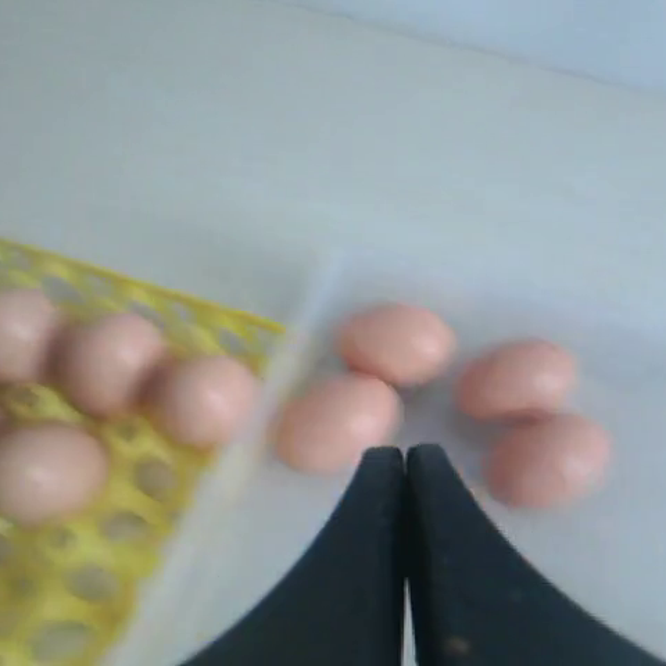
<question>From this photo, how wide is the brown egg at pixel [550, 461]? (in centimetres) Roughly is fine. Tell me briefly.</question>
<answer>Approximately 4 cm.</answer>
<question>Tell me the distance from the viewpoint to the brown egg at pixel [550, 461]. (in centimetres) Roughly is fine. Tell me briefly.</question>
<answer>Close to 30 cm.</answer>
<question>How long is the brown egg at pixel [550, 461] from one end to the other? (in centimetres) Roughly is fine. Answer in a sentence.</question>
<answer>I make the brown egg at pixel [550, 461] about 6 cm.</answer>
